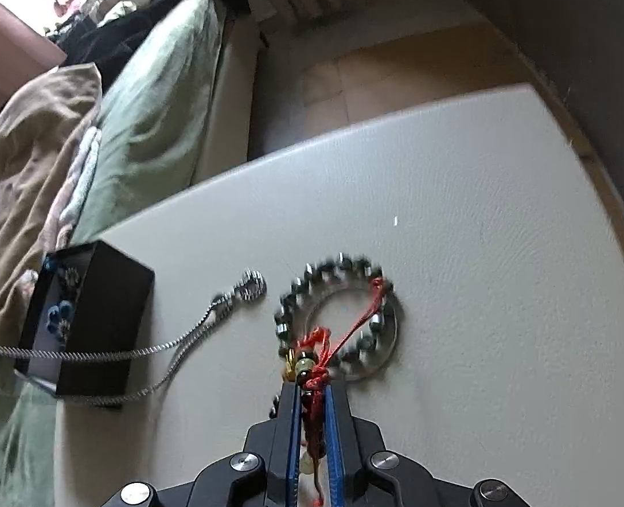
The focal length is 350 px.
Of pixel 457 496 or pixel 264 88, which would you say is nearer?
pixel 457 496

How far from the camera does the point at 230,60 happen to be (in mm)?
878

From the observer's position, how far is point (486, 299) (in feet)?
0.488

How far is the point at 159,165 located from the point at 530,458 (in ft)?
1.874

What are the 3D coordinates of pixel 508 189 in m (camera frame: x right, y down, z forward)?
(0.104, -0.037, 0.167)

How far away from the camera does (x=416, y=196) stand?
0.624ft

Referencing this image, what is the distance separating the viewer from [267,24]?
1.342 metres

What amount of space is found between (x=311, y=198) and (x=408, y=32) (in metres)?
1.123

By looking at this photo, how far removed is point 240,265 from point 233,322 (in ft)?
0.126

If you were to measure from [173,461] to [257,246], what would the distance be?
147 millimetres

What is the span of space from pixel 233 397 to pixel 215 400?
13mm

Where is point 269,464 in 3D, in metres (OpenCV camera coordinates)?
(-0.011, 0.051, 0.075)

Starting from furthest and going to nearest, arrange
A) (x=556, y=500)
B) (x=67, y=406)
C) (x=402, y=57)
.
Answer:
(x=402, y=57) > (x=67, y=406) > (x=556, y=500)

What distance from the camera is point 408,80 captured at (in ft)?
2.932

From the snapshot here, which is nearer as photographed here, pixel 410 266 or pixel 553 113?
pixel 410 266

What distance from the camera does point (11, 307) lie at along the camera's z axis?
32.0 cm

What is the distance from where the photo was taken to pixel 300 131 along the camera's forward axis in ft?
3.175

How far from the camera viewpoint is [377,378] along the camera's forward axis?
155 mm

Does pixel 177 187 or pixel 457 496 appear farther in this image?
pixel 177 187

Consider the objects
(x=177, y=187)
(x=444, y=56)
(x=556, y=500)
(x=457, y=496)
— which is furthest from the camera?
(x=444, y=56)

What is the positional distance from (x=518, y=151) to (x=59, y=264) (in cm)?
34.4

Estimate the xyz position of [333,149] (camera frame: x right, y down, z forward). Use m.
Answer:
(0.015, -0.071, 0.235)

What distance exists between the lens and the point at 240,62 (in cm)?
95.3
